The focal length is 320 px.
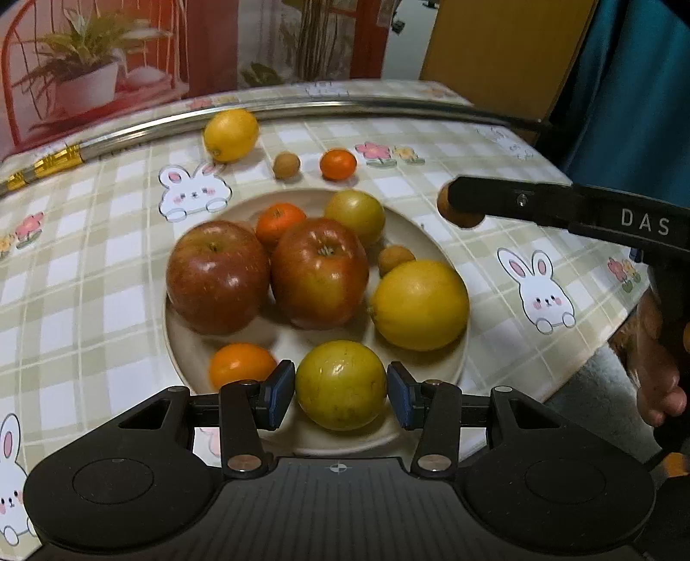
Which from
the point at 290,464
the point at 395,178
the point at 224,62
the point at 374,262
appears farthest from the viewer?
the point at 224,62

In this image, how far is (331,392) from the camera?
5.13 inches

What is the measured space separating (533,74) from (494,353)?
654mm

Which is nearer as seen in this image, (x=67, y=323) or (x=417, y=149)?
(x=67, y=323)

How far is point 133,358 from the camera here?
0.580ft

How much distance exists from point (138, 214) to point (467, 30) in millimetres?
716

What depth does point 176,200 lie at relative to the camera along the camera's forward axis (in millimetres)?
264

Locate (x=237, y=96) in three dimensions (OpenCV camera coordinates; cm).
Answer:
(-16.1, -30.7, 42.3)

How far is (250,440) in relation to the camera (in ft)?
0.23

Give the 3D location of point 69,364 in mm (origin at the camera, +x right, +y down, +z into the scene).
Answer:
(-190, 52, 162)

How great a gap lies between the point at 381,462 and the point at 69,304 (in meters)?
0.26

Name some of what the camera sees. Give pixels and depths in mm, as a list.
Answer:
- tangerine (337,164): 290 mm
- beige plate (432,248): 234 mm
- yellow-green round fruit (341,384): 131 mm
- small brown fruit (286,165): 286 mm
- lemon (231,134): 273 mm

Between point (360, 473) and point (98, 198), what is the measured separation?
34.8 cm

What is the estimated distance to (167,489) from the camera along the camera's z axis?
4.7 cm

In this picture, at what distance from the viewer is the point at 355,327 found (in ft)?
0.68

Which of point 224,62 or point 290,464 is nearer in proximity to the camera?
point 290,464

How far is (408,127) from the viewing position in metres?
0.41

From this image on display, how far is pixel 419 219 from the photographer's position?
29.2 centimetres
